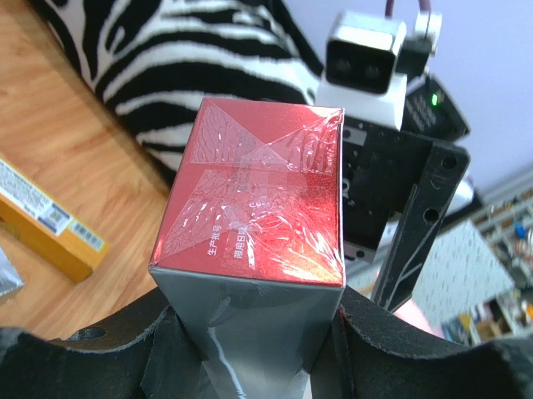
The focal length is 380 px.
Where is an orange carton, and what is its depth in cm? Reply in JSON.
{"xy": [9, 200], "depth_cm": 39.7}
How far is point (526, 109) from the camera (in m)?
0.689
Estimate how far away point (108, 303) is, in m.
0.471
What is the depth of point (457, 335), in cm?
398.7
